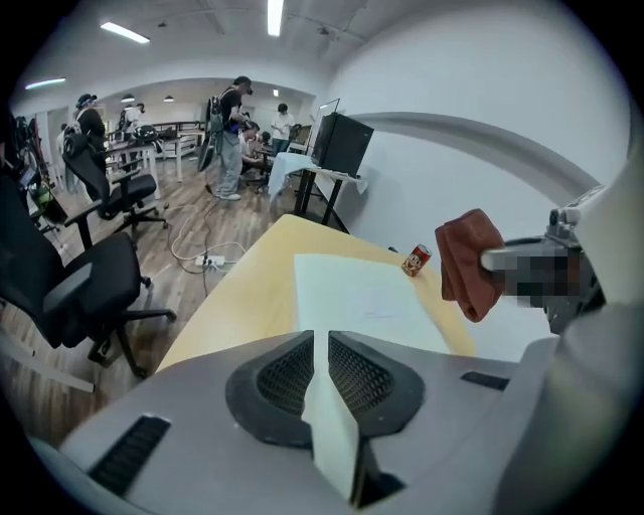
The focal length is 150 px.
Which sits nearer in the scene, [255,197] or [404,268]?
[404,268]

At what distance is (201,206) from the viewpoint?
154.8 centimetres

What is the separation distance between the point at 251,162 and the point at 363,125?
176.2 centimetres

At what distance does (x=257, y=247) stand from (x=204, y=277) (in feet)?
3.202

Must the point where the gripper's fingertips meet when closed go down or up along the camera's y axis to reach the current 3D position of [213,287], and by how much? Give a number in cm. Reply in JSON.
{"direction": "down", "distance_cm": 16.4}

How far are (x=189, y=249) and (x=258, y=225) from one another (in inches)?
29.30

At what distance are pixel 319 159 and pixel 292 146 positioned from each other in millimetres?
2826

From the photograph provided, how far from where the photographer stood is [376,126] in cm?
141.7

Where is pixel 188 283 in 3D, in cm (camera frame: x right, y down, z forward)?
(-95.5, 19.1, 87.0)

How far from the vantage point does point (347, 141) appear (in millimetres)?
1096

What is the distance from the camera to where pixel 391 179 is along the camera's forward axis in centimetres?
127.4

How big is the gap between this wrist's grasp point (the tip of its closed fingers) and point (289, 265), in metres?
0.220

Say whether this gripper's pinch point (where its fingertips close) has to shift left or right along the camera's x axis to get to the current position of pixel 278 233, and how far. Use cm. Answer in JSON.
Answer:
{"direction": "left", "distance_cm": 12.3}

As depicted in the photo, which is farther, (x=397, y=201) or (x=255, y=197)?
(x=255, y=197)

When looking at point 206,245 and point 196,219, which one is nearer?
point 206,245

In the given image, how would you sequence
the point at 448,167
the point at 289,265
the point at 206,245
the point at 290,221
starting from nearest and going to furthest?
1. the point at 289,265
2. the point at 290,221
3. the point at 448,167
4. the point at 206,245

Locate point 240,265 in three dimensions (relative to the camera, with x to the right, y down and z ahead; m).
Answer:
(-0.157, 0.017, 0.272)

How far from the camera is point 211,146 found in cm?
125.7

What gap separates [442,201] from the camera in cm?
84.6

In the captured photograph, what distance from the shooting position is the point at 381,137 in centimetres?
135.5

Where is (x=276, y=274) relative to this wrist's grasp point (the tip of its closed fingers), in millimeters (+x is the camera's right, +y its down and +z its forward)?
(-97, -19, 173)

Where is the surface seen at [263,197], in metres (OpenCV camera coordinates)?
(-0.911, -0.906, 2.161)

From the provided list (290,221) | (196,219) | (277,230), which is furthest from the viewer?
(196,219)

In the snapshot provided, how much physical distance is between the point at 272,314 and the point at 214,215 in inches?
71.19

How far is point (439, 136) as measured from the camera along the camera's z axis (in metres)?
0.790

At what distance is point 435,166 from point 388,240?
28.26 inches

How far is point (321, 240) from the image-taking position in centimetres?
41.6
